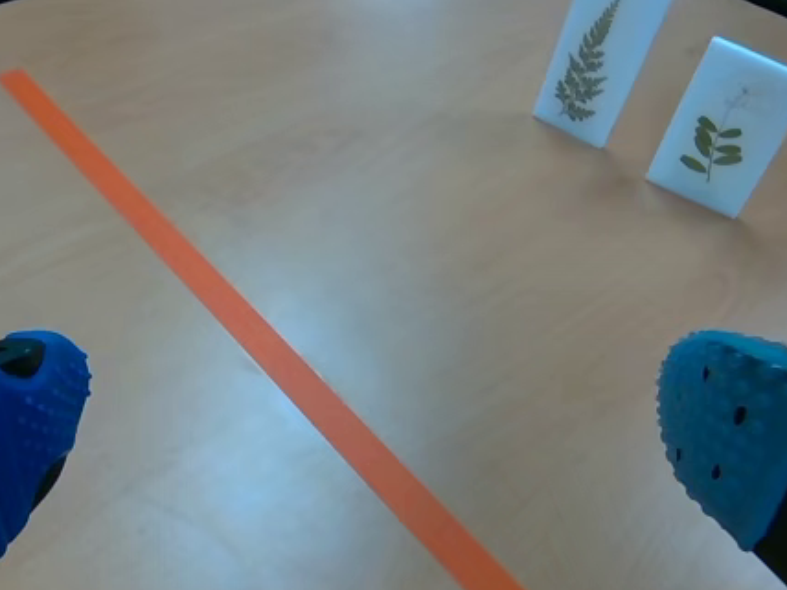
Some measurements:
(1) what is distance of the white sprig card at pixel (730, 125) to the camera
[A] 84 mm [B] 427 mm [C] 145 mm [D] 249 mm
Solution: B
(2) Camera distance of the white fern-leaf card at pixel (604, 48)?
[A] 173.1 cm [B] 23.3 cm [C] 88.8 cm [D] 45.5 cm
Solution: D
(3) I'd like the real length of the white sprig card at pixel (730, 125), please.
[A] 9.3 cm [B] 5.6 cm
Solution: A
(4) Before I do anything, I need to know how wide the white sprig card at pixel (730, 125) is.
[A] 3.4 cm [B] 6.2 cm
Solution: B
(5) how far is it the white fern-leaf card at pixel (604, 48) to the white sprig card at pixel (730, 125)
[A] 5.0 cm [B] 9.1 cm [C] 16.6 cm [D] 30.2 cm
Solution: B
